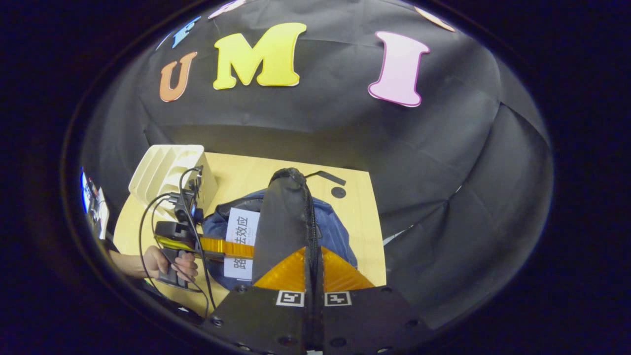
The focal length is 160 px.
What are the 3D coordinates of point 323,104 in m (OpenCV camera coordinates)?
(0.035, -0.321, 0.448)

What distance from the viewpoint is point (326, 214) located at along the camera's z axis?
46.5cm

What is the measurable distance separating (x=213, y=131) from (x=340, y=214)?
2.232ft

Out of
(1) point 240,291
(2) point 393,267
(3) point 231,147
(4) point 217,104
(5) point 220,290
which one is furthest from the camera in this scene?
(2) point 393,267

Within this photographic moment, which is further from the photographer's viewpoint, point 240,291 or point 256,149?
point 256,149

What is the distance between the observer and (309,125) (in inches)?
20.54

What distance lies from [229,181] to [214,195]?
95mm

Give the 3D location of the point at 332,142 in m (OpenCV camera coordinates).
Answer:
(0.071, -0.210, 0.569)

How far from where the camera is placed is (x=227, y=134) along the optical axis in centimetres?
60.3

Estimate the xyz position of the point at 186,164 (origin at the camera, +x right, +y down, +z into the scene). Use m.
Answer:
(-0.415, -0.105, 0.407)

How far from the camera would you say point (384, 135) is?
0.49 metres

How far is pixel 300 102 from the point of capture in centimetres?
45.6

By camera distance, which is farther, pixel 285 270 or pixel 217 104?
pixel 217 104

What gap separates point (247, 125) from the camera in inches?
21.83

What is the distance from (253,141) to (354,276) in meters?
0.67

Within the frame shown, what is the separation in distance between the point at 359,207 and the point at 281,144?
0.40m

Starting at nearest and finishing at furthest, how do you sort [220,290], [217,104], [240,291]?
[240,291] < [220,290] < [217,104]

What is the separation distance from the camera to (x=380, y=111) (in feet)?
1.38

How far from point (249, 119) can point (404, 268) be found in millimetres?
1144

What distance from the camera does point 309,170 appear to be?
667mm

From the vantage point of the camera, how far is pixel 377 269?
38.1 centimetres

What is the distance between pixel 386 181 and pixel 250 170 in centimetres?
58.2

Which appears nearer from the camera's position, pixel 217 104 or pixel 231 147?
pixel 217 104
